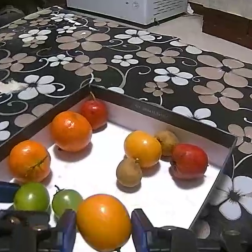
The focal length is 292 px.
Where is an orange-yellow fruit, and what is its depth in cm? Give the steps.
Pixel: (103, 223)
Endpoints: (87, 197), (120, 247)
Span in the image = √((120 − 87)² + (247 − 197)²) = 60 px
Physical span ≈ 3.0 cm
Distance = focal length × physical span ÷ span in the image = 292 × 3.0 ÷ 60 = 14.6 cm
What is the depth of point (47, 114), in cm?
28.8
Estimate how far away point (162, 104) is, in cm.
36.2
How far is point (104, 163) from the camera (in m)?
0.285
